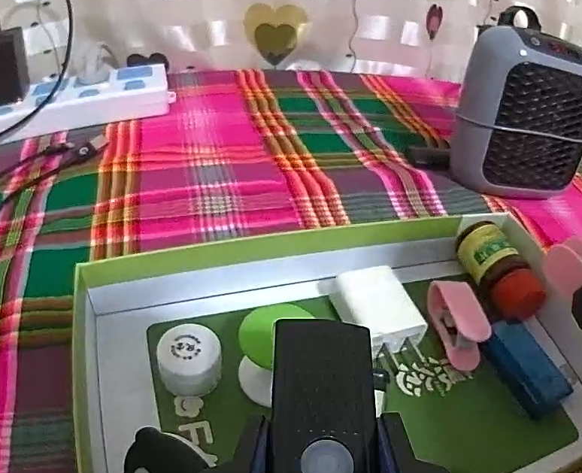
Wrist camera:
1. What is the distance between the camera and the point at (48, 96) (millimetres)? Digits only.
347
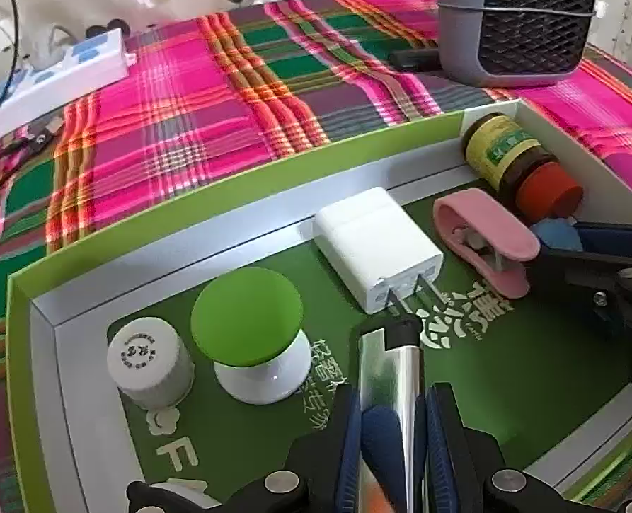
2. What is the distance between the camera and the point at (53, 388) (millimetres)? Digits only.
135
